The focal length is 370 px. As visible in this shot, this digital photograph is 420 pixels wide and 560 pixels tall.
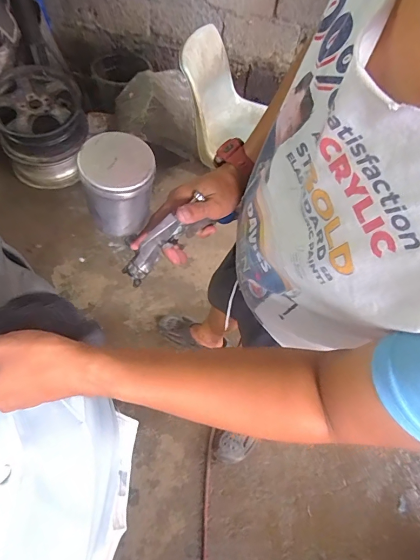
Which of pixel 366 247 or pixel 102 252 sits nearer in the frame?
pixel 366 247

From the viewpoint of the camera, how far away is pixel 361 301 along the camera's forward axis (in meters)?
0.28

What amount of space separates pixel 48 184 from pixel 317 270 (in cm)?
180.3

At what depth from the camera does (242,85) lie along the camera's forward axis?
6.971 feet

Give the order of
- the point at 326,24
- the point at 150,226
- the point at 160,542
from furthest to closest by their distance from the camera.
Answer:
the point at 160,542, the point at 150,226, the point at 326,24

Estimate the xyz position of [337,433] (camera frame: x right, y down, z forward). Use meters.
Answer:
(0.112, 0.135, 0.333)

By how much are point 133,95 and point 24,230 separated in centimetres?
82.2

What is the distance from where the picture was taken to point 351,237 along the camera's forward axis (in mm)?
271

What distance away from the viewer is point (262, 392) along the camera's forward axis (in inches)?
13.14

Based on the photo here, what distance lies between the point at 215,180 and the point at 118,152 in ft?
0.47

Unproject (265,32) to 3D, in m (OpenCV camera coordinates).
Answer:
(0.289, -1.288, 1.905)

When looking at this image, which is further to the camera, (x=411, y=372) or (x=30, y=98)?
(x=30, y=98)

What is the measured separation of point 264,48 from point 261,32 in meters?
0.09

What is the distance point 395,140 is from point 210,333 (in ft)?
3.83

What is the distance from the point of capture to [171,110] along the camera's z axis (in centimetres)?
176.8

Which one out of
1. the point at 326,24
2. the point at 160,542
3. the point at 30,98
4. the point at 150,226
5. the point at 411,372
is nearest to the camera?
the point at 411,372

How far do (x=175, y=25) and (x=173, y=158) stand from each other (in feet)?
2.66

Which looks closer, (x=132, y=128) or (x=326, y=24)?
(x=326, y=24)

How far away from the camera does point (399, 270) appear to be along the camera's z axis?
0.24m

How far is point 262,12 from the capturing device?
1.84 m

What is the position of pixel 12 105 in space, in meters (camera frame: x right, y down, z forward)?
(-0.886, -0.784, 1.629)

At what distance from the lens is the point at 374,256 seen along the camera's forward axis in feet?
0.83

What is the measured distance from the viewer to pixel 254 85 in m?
2.14
